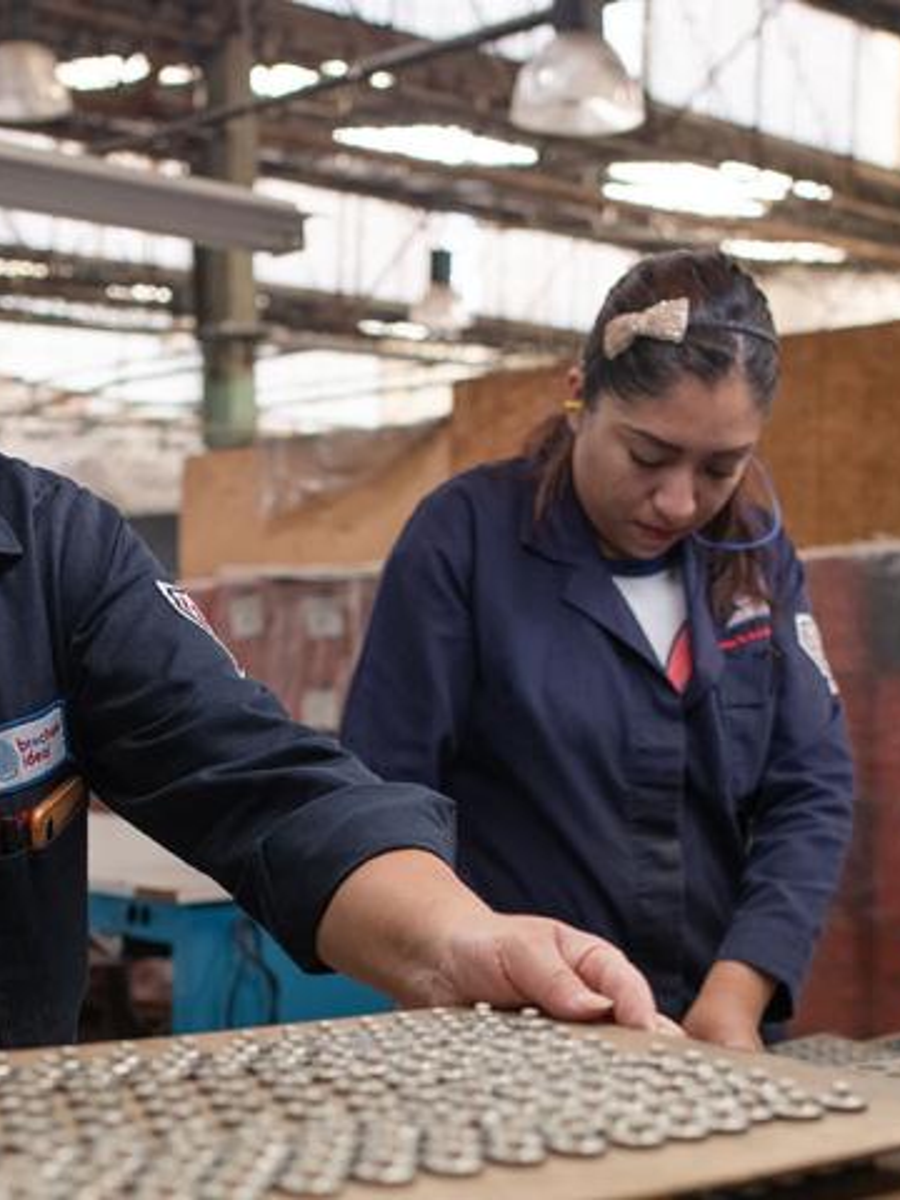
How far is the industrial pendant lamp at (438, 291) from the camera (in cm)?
763.3
